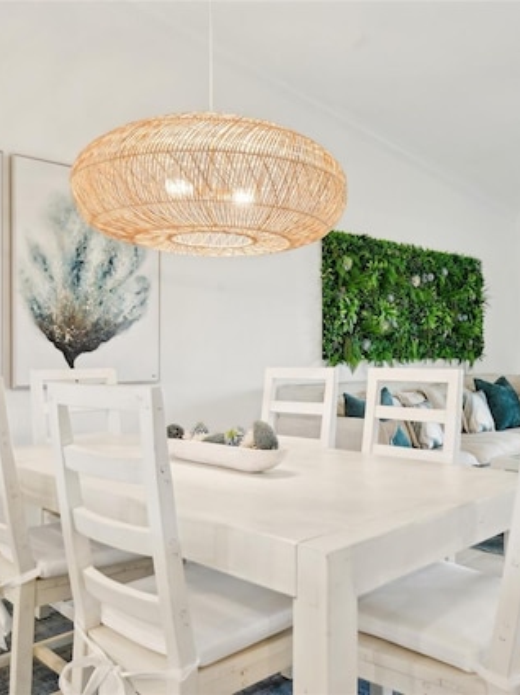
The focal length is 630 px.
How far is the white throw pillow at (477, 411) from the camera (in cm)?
506.2
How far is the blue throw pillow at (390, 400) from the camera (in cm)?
362.7
